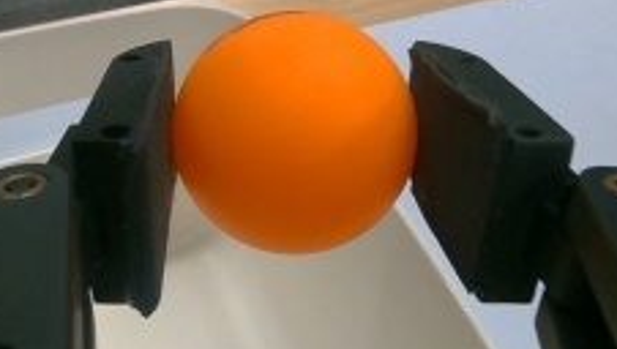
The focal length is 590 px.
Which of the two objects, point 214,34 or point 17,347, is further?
point 214,34

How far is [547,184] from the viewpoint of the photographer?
0.284 ft

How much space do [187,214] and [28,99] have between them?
4.11 inches

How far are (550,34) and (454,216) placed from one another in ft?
1.429

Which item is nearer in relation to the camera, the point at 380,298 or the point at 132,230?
the point at 132,230

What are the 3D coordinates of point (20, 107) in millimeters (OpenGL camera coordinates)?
(-109, 25, -213)

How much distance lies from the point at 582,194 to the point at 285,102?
45 mm

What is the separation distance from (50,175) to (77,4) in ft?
5.098

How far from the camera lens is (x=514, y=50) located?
0.463 meters

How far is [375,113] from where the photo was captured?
0.101 metres

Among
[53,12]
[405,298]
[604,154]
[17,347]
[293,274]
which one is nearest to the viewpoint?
[17,347]

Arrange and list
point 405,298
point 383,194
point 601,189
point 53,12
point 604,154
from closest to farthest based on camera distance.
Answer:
point 601,189 → point 383,194 → point 405,298 → point 604,154 → point 53,12

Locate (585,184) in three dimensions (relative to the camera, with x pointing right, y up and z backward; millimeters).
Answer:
(36, -1, -81)

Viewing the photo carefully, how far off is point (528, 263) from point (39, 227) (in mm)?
69

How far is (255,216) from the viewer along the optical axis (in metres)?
0.103

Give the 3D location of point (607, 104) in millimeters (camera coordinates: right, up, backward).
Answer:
(212, 50, -440)

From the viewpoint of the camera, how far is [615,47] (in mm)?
486

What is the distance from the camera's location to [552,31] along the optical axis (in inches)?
19.10

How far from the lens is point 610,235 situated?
0.236 feet

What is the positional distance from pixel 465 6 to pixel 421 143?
416 mm

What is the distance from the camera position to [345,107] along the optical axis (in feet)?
0.326

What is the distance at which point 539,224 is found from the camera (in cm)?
8.9
